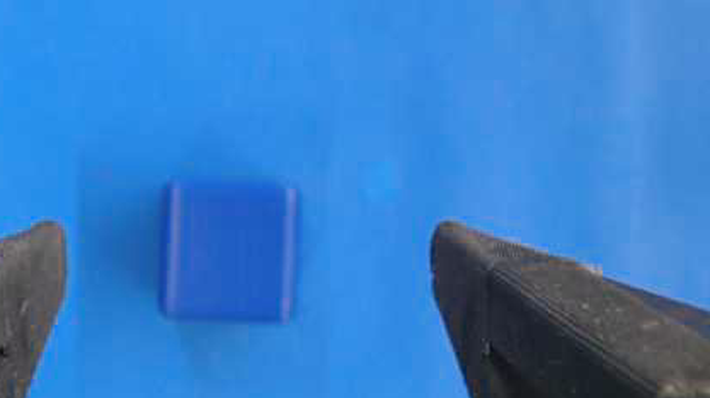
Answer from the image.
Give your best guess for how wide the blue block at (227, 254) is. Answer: ~37 mm
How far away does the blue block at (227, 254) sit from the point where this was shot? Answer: ~312 mm
